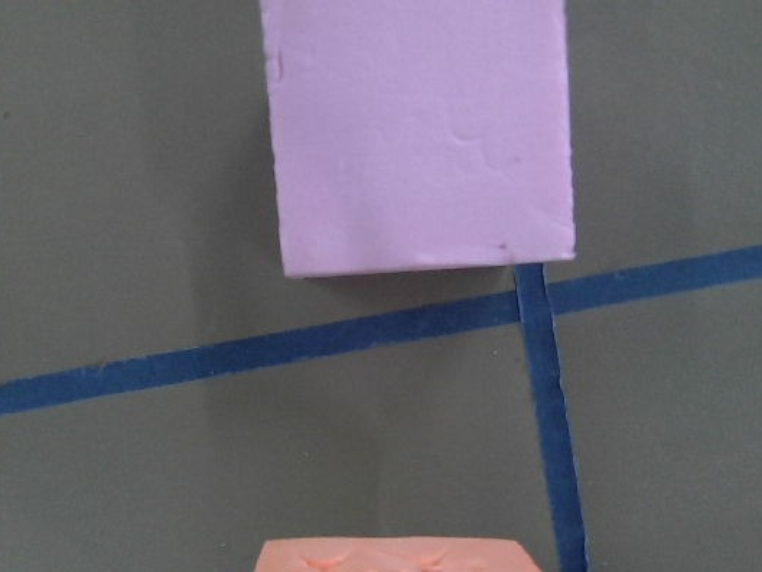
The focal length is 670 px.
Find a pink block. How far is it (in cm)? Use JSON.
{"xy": [420, 119], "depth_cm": 13.9}
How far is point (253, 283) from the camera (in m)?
0.200
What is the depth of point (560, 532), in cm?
21.0
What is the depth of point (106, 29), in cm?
19.1
